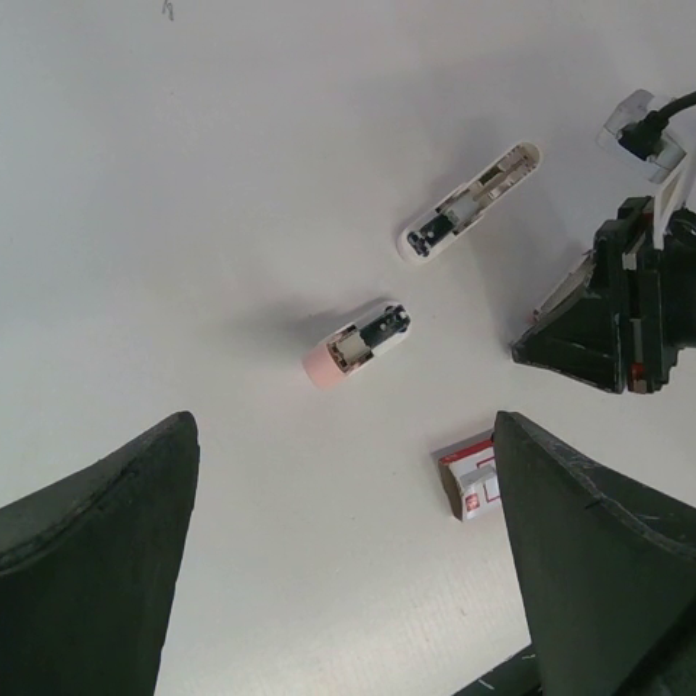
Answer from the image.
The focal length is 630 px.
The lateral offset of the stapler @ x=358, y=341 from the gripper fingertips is five millimetres right.
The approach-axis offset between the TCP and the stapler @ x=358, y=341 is one hundred sixty-seven millimetres.
